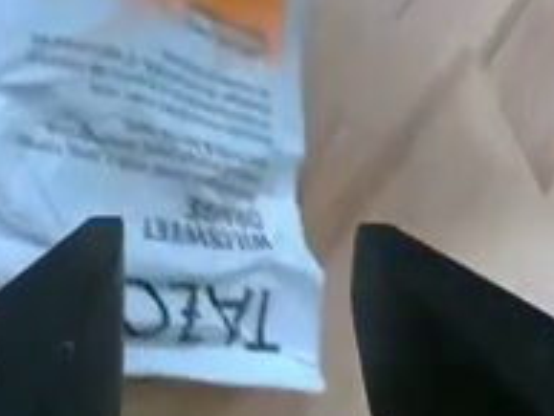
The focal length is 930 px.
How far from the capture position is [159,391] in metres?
0.140

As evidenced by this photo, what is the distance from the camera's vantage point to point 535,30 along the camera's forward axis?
249 mm

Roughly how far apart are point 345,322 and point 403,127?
46mm

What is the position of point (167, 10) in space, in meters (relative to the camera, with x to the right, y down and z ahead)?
(-0.018, -0.032, 0.146)

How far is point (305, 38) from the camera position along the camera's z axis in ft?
0.580

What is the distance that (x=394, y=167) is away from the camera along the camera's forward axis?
0.630 feet

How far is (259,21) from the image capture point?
0.529ft

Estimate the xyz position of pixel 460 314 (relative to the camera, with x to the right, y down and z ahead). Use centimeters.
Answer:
(1.6, 0.9, 8.5)

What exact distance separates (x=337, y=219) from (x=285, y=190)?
0.84 inches

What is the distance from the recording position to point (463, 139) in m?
0.213

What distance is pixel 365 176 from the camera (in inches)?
7.28

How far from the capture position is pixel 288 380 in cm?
15.0

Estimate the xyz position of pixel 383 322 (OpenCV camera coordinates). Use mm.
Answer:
(11, 12, 99)

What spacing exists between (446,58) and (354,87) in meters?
0.037

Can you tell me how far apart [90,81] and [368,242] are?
5.1cm

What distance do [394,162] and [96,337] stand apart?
11.9 centimetres

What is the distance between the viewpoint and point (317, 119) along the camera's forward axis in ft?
0.576
